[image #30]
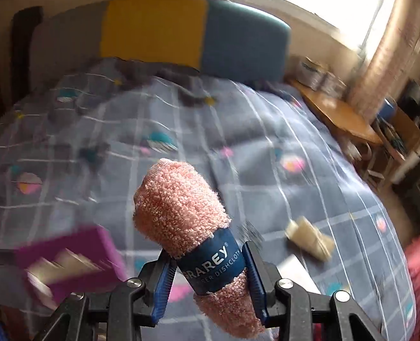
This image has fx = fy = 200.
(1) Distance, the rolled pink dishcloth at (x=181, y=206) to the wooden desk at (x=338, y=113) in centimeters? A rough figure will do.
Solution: approximately 106 centimeters
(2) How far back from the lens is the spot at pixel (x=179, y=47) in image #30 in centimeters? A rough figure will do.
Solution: approximately 63 centimeters
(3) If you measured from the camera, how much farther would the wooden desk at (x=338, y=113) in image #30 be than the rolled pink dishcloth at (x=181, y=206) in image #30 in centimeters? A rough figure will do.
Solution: approximately 75 centimeters
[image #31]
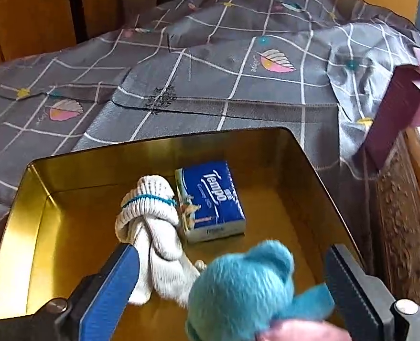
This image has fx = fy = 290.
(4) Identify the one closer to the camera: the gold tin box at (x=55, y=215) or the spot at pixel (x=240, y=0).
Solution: the gold tin box at (x=55, y=215)
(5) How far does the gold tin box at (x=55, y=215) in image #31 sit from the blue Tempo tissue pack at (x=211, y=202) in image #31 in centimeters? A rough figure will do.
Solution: approximately 17 centimeters
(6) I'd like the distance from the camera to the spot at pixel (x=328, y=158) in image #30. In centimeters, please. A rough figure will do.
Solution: approximately 57 centimeters
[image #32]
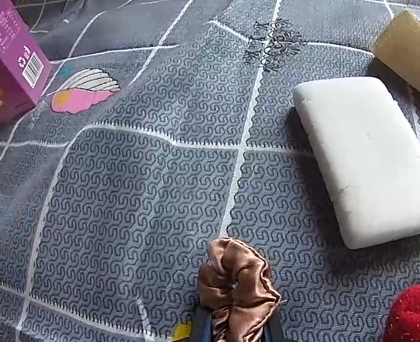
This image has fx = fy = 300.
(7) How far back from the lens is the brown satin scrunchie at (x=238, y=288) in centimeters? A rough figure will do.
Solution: approximately 10 centimeters
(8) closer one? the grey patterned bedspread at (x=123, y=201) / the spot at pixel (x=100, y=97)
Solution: the grey patterned bedspread at (x=123, y=201)
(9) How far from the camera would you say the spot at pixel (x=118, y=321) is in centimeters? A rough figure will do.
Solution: approximately 12 centimeters
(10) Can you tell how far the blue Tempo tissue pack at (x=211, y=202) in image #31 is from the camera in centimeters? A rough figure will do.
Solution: approximately 26 centimeters
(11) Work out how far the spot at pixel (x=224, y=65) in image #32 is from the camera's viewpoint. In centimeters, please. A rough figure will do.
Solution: approximately 20 centimeters
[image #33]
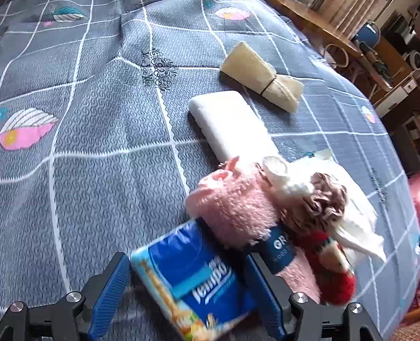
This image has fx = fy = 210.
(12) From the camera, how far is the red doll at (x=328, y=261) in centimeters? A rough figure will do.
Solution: approximately 14 centimeters
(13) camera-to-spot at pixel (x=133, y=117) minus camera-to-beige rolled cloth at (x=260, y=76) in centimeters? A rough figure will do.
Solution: approximately -6 centimeters
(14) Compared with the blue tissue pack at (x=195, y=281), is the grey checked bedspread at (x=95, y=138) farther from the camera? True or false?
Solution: true
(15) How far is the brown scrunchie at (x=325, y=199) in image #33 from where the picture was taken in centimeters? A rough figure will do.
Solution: approximately 12 centimeters
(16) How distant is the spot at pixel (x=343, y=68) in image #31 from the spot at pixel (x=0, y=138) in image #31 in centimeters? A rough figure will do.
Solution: approximately 63 centimeters
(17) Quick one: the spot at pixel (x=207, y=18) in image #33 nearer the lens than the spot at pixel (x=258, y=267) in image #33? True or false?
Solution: false
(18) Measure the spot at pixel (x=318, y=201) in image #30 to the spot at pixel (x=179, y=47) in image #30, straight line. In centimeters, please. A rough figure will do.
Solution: approximately 68 centimeters
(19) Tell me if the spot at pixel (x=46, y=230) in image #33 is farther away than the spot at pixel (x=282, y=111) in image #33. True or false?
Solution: false
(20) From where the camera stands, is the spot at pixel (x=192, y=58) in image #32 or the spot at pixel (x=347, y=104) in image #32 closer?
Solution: the spot at pixel (x=347, y=104) in image #32
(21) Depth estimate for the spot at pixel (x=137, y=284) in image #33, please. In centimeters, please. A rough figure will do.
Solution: approximately 12 centimeters
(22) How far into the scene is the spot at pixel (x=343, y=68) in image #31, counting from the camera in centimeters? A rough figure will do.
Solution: approximately 50 centimeters
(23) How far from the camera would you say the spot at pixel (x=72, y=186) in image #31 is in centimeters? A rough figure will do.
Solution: approximately 30 centimeters
